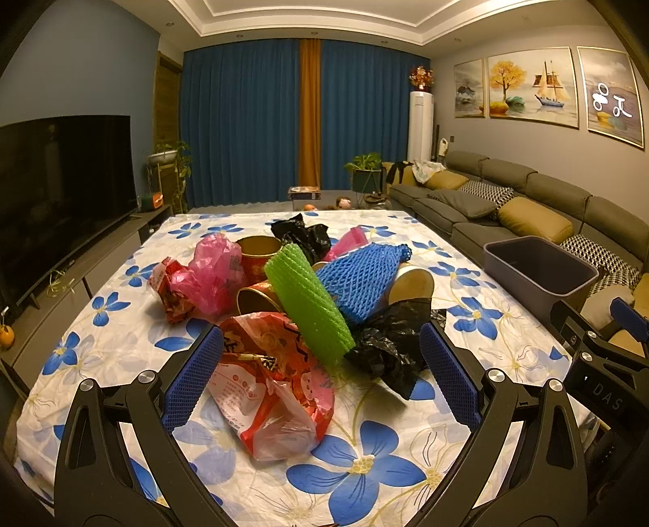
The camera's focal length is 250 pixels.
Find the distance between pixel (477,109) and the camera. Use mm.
2099
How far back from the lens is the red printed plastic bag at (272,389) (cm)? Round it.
17
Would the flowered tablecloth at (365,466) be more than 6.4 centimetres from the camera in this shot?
yes
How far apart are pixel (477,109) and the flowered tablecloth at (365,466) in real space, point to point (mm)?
3291
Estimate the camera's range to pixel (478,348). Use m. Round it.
0.26
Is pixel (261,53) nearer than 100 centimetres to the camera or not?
no
